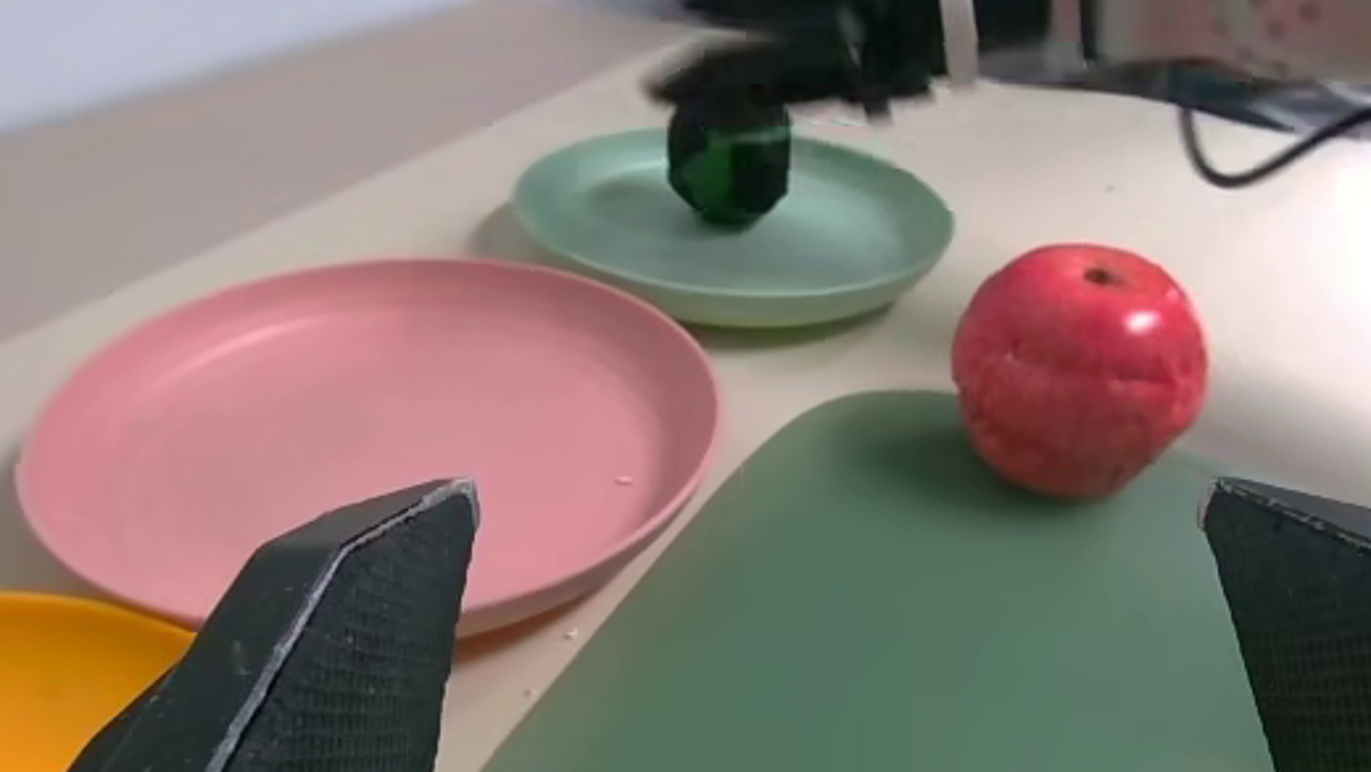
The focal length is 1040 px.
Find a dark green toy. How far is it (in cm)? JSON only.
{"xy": [731, 146], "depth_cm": 45.0}
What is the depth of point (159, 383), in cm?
32.9
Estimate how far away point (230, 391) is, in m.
0.34
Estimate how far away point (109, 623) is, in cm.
22.4
